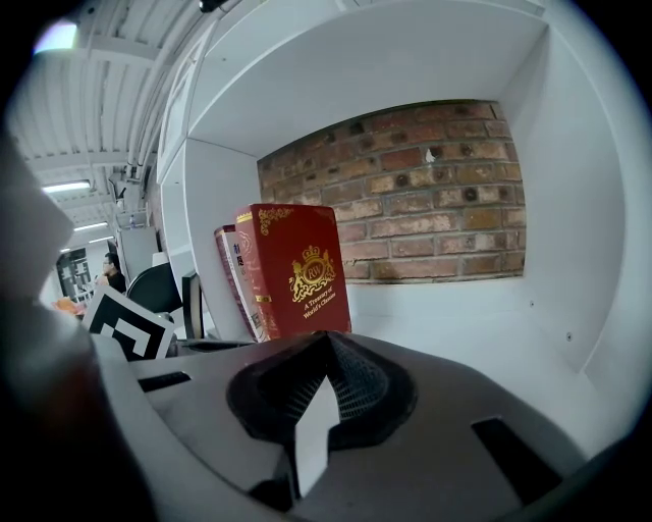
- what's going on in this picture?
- a gripper's wide-angle camera looks into a white shelf holding a few books in front of exposed brick, with a room and a person off to the left.
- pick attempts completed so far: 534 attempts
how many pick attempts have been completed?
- 534 attempts
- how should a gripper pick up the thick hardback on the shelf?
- grip it firmly across the spine
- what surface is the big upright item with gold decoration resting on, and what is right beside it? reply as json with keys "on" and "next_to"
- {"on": "white shelf", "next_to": "other books"}
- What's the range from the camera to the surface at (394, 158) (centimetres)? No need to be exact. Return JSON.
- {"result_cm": 34}
